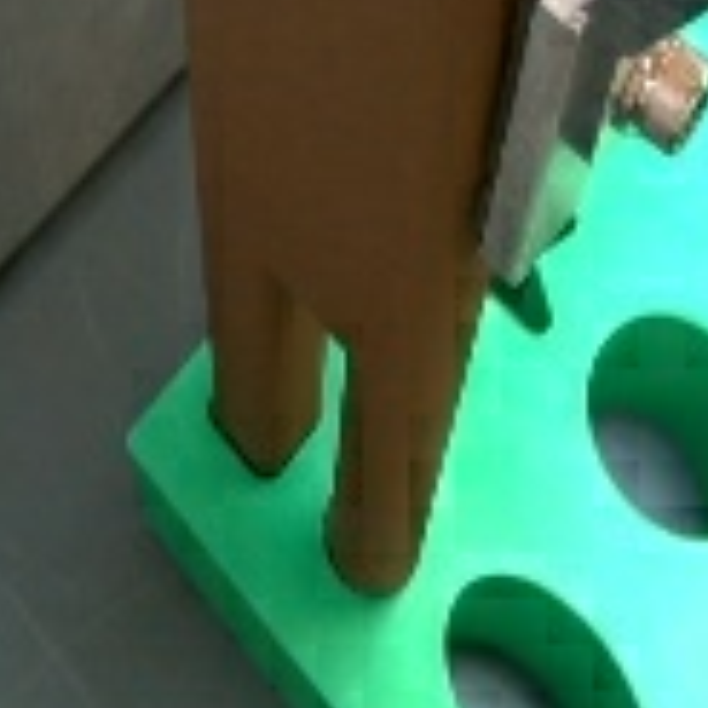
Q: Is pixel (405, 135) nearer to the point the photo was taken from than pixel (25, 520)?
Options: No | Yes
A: Yes
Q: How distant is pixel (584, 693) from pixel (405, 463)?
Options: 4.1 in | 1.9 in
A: 4.1 in
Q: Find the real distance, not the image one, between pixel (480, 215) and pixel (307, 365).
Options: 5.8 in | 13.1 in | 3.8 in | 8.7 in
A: 3.8 in
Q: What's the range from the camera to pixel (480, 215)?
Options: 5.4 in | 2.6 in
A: 5.4 in
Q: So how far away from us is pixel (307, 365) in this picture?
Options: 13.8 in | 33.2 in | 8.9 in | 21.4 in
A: 8.9 in
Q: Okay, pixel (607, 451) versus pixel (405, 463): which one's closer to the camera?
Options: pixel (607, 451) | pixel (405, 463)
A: pixel (405, 463)
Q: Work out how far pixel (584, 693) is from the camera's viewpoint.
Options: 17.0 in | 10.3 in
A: 10.3 in
